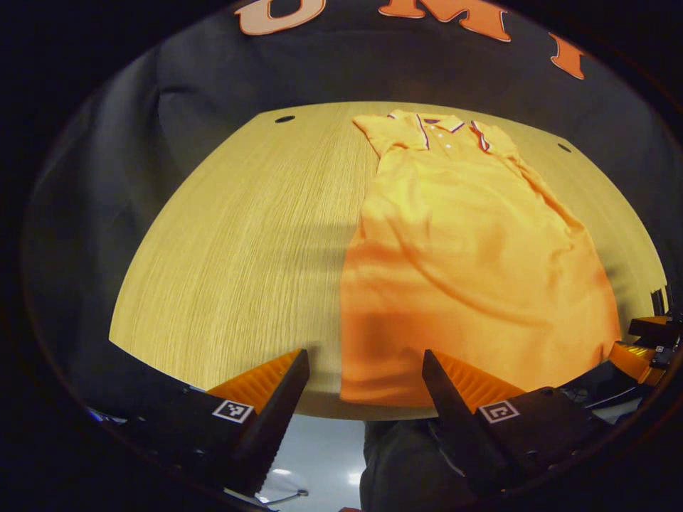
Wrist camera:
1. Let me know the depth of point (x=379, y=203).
about 243 mm
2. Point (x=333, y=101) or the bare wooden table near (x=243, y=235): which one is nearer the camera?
the bare wooden table near (x=243, y=235)
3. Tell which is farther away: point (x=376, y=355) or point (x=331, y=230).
point (x=331, y=230)
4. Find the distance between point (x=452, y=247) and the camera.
about 204 mm
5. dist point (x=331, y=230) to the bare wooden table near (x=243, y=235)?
about 109 mm
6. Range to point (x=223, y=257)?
about 240 mm
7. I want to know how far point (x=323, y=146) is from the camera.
about 358 mm
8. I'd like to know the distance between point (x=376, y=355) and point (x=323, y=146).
about 371 mm
